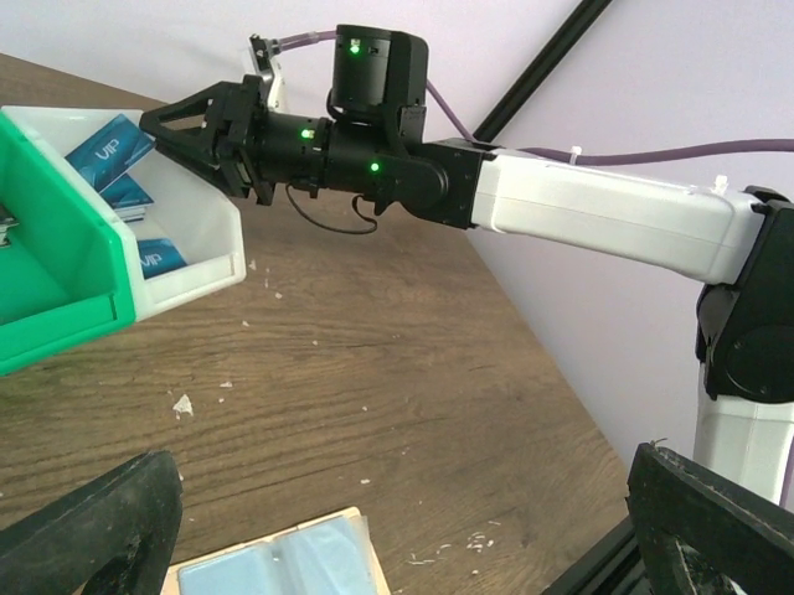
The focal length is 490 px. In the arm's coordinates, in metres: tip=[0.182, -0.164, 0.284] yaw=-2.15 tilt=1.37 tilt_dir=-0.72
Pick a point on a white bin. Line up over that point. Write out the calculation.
White bin: pixel (191, 213)
Going straight down, the gripper lands: below the image
Offset right in the image ≈ -0.087 m
Offset up in the image ≈ 0.358 m
Image right, in the arm's axes = (cos(yaw), sin(yaw)) = (cos(-2.15), sin(-2.15)) = (-0.547, -0.837)
Image up, in the arm's axes = (-sin(yaw), cos(yaw)) = (0.837, -0.547)
Move = offset right · image right + offset up · image up = -0.087 · (-0.547, -0.837) + 0.358 · (0.837, -0.547) = (0.347, -0.123) m
New position = tip + move = (0.182, -0.164) + (0.347, -0.123) = (0.529, -0.287) m
Distance to move = √(0.347² + (-0.123)²) = 0.368 m
Lined up to begin with (within 0.02 m)? 0.368 ≥ 0.02, so no
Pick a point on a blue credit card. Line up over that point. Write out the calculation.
Blue credit card: pixel (117, 145)
Going straight down, the gripper lands: below the image
Offset right in the image ≈ -0.163 m
Offset up in the image ≈ 0.355 m
Image right, in the arm's axes = (cos(yaw), sin(yaw)) = (cos(-2.15), sin(-2.15)) = (-0.547, -0.837)
Image up, in the arm's axes = (-sin(yaw), cos(yaw)) = (0.837, -0.547)
Move = offset right · image right + offset up · image up = -0.163 · (-0.547, -0.837) + 0.355 · (0.837, -0.547) = (0.386, -0.058) m
New position = tip + move = (0.182, -0.164) + (0.386, -0.058) = (0.568, -0.222) m
Distance to move = √(0.386² + (-0.058)²) = 0.390 m
Lined up to begin with (within 0.02 m)? 0.390 ≥ 0.02, so no
